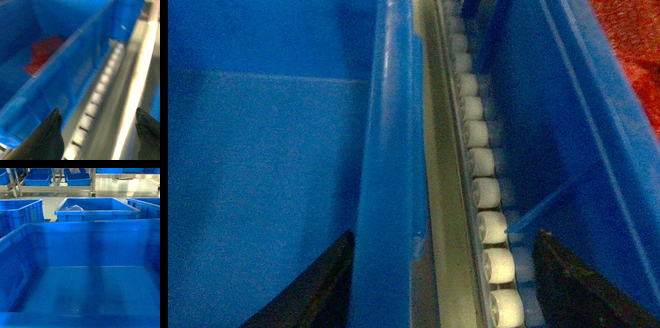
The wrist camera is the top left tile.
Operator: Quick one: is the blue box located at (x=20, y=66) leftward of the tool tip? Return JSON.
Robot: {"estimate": true}
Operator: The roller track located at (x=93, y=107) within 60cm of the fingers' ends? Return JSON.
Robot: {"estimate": true}
